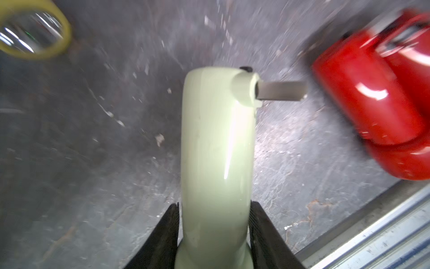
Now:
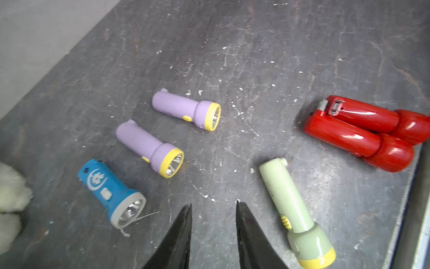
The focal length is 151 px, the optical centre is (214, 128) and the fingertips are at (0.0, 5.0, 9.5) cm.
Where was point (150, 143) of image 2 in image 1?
out of view
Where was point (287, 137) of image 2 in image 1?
[277, 65]
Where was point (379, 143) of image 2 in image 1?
[416, 134]
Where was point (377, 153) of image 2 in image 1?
[399, 147]
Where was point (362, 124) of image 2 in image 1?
[417, 94]
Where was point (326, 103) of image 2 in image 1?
[391, 22]
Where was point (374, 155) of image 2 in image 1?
[391, 147]
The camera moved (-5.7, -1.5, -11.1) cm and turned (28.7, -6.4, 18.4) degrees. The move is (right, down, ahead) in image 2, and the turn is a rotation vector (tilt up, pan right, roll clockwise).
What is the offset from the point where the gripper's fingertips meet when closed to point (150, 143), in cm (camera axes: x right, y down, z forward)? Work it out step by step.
Same point in image 1: out of view, so can't triangulate
Depth ~ 24.6 cm
Right of the camera ~ -10.6 cm
Down from the camera ~ 2.3 cm
From the fingertips = (right, down, depth) - fingertips = (-10.6, 2.3, 24.6) - (0.0, 5.0, 9.5) = (-10.6, -2.7, 15.1) cm
Would closing now pinch that exact spot? no
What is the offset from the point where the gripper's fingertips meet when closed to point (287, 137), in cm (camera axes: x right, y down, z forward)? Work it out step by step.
Same point in image 1: (277, 65)
Lens distortion: small, but non-square pixels can throw off triangulation
Depth ~ 25.8 cm
Right of the camera ~ 12.4 cm
Down from the camera ~ 1.4 cm
From the fingertips = (right, down, depth) - fingertips = (12.4, 1.4, 25.8) - (0.0, 5.0, 9.5) = (12.4, -3.6, 16.3) cm
Would closing now pinch that exact spot? no
